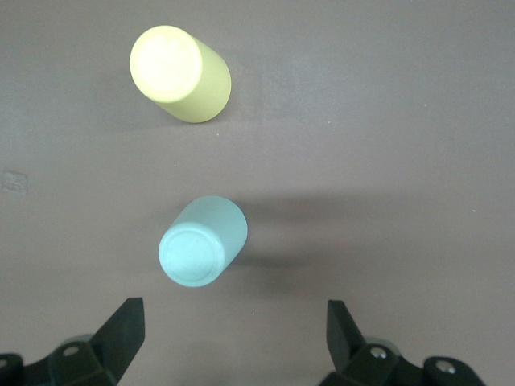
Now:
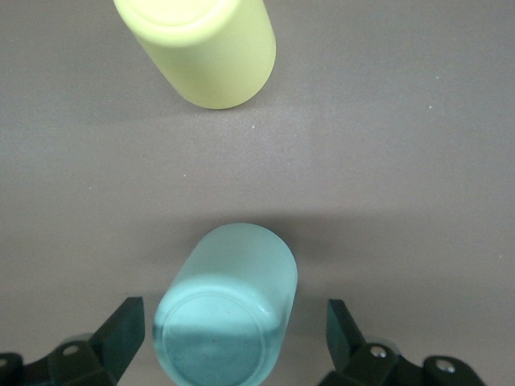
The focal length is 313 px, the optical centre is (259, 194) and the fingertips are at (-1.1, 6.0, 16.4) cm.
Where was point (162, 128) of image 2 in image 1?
[158, 134]
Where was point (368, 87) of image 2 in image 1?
[290, 108]
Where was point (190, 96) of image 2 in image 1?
[176, 116]
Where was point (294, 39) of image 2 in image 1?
[243, 76]
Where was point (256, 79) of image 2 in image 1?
[218, 105]
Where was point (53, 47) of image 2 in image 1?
[85, 81]
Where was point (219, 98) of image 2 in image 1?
[195, 118]
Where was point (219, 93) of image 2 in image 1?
[194, 116]
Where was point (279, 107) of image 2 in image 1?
[234, 121]
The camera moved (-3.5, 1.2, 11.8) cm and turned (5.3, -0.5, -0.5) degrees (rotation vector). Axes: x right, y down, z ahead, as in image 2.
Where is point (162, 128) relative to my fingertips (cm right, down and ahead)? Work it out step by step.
Match in image 1: (158, 134)
Lens distortion: small
Corrected for the turn = (158, 134) rotated by (-5.3, 0.5, 0.5) degrees = (163, 163)
Disparity in y = 163 - 128 = 35 px
Pixels from centre = 163 - 194 = -31 px
Depth = (focal length · move down - pixels from centre · move ahead) / disparity = (313 · 1.2 - (-31) · 11.8) / 35 = (375.6 - (-365.8)) / 35 = 741.4 / 35 = 21.2 cm
Right of the camera = (x - centre x) · depth / focal length = (162 - 259) · 21.2 / 313 = -6.6 cm
Down from the camera = (y - centre y) · depth / focal length = (128 - 194) · 21.2 / 313 = -4.5 cm
From the fingertips = (right, down, depth) - fingertips = (-6.6, -4.5, 21.2) - (-1.1, 6.0, 16.4) = (-5.5, -10.5, 4.8) cm
Would the fingertips close on that exact spot? no
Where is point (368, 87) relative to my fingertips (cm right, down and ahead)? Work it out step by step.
Match in image 1: (290, 108)
Lens distortion: small
Corrected for the turn = (290, 108) rotated by (-5.3, 0.5, 0.5) degrees = (293, 139)
Disparity in x = 293 - 368 = -75 px
Pixels from centre = 293 - 259 = 34 px
Depth = (focal length · move right - pixels from centre · move ahead) / disparity = (313 · (-3.5) - 34 · 11.8) / (-75) = (-1095.5 - 401.2) / (-75) = -1496.7 / (-75) = 20.0 cm
Right of the camera = (x - centre x) · depth / focal length = (368 - 259) · 20.0 / 313 = 7.0 cm
Down from the camera = (y - centre y) · depth / focal length = (87 - 194) · 20.0 / 313 = -6.8 cm
From the fingertips = (right, down, depth) - fingertips = (7.0, -6.8, 20.0) - (-1.1, 6.0, 16.4) = (8.1, -12.8, 3.6) cm
Would the fingertips close on that exact spot? no
